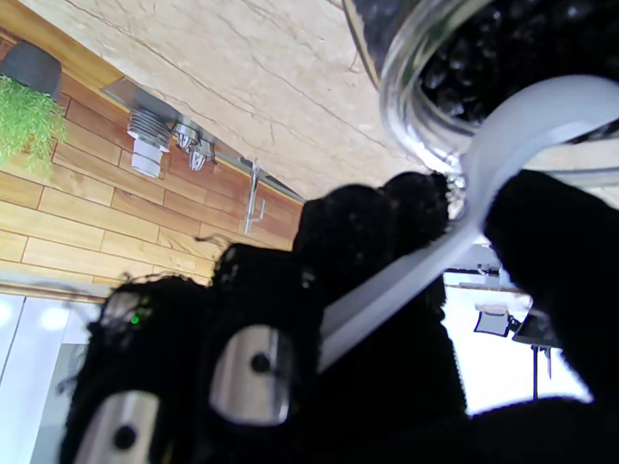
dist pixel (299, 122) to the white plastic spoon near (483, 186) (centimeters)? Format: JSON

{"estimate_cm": 26.2}

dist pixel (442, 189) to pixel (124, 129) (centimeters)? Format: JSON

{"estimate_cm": 47.1}

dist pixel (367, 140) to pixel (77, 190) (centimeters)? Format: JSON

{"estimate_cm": 32.9}

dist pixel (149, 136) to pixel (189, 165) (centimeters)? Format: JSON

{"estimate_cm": 7.4}

